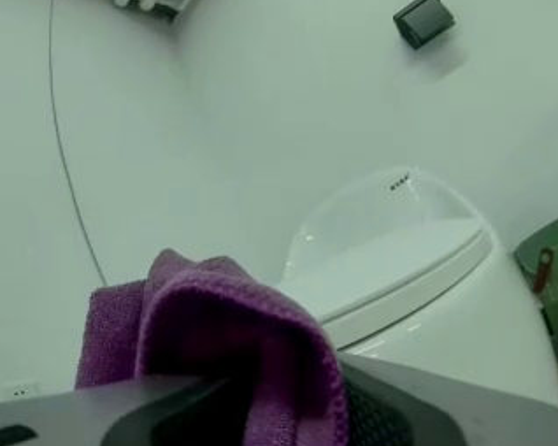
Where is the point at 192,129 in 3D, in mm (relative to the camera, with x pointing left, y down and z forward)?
(484, -521, 1397)

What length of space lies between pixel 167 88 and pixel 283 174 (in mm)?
931

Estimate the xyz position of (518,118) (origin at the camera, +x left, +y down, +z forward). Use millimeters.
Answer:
(-714, -313, 597)

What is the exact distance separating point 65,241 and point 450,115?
1269 millimetres

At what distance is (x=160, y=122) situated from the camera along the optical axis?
1242mm

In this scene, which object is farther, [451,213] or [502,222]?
[502,222]

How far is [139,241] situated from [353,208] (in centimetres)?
73.4

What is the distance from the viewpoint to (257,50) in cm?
122.0

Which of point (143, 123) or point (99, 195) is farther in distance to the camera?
point (143, 123)

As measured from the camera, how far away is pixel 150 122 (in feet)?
3.891

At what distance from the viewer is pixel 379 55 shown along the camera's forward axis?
0.855m

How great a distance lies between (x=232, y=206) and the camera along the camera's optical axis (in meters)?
1.343

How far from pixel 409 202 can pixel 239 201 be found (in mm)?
905

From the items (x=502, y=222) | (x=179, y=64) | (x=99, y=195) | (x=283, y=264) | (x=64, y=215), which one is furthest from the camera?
(x=179, y=64)

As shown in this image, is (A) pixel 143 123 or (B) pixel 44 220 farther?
(A) pixel 143 123

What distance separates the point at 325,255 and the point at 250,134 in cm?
85.4

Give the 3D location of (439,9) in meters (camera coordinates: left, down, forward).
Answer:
(-0.513, -0.690, 0.636)

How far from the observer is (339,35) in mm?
949

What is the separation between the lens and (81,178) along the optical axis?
817mm

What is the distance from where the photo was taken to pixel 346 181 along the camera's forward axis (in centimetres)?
95.5

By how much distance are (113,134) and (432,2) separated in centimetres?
129.9

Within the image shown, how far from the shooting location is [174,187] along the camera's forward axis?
112.4cm

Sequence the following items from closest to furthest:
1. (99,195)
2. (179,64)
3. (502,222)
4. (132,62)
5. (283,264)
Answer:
(502,222)
(99,195)
(283,264)
(132,62)
(179,64)
